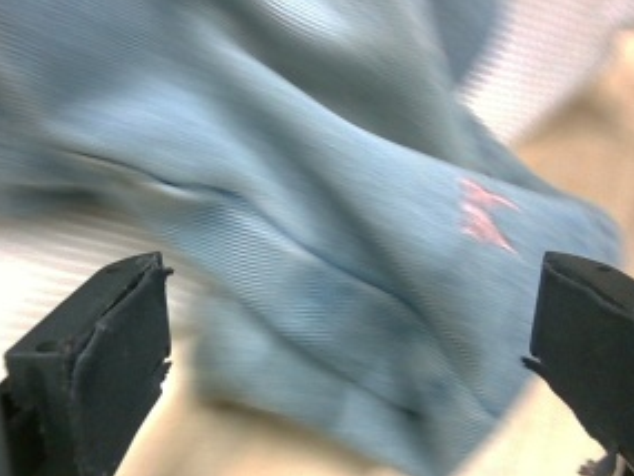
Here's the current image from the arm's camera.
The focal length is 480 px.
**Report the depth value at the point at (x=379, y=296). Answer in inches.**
5.1

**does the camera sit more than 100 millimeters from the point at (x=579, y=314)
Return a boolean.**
False

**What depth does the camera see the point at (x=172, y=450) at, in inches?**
5.1

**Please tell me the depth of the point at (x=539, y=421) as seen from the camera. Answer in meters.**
0.164

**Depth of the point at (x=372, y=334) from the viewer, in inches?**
4.9

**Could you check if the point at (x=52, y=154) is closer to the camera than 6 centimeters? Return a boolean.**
False

